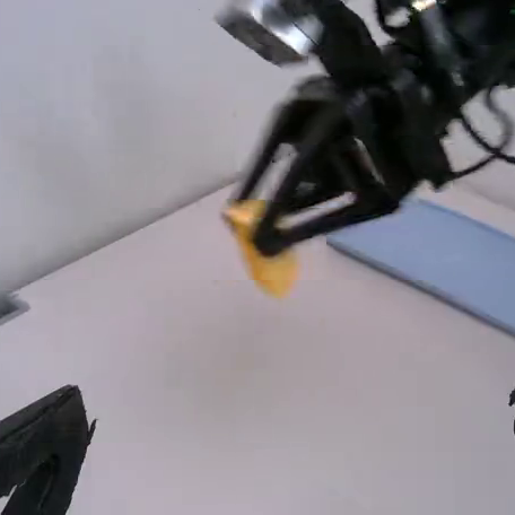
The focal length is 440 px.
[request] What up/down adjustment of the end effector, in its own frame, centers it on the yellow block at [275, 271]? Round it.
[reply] Down 5 cm.
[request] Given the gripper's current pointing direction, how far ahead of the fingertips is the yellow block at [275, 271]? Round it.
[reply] Roughly 15 cm.
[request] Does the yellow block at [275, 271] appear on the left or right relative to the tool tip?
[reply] Left.
